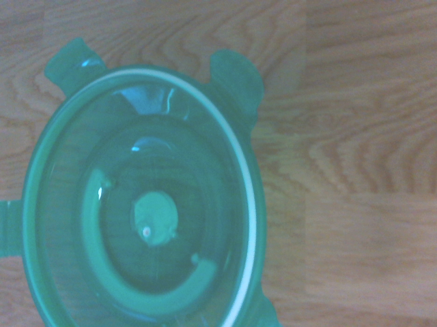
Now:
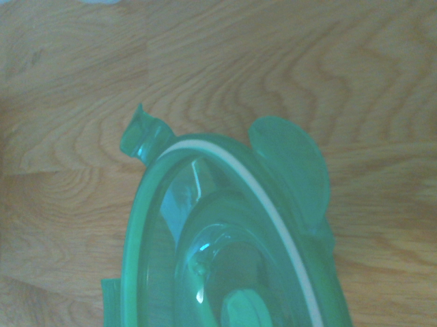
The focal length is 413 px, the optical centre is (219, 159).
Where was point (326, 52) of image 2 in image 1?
[187, 36]
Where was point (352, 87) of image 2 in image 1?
[202, 62]
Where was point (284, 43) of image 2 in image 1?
[158, 26]
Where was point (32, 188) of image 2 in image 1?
out of view
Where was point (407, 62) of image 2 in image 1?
[236, 47]
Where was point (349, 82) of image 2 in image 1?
[200, 58]
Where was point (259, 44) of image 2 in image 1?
[139, 24]
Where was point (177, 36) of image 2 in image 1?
[72, 10]
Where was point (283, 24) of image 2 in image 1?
[158, 11]
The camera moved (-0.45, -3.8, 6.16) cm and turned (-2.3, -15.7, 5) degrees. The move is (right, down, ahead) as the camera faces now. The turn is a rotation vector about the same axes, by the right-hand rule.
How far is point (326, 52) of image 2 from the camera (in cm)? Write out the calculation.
Same point in image 1: (187, 36)
Lens distortion: small
With the camera's turn undone = (187, 36) rotated by (2.3, 15.7, -5) degrees = (290, 14)
Parallax in y = 14 - 52 = -38 px
Pixels from centre = 14 - 159 = -145 px
Depth = (focal length × move down - pixels from centre × move ahead) / parallax = (413 × (-3.8) - (-145) × 6.16) / (-38) = (-1569.4 - (-893.2)) / (-38) = -676.2 / (-38) = 17.8 cm
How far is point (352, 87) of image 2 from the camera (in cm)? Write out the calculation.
Same point in image 1: (202, 62)
Lens distortion: small
With the camera's turn undone = (202, 62) rotated by (2.3, 15.7, -5) degrees = (308, 39)
Parallax in y = 39 - 87 = -48 px
Pixels from centre = 39 - 159 = -120 px
Depth = (focal length × move down - pixels from centre × move ahead) / parallax = (413 × (-3.8) - (-120) × 6.16) / (-48) = (-1569.4 - (-739.2)) / (-48) = -830.2 / (-48) = 17.3 cm
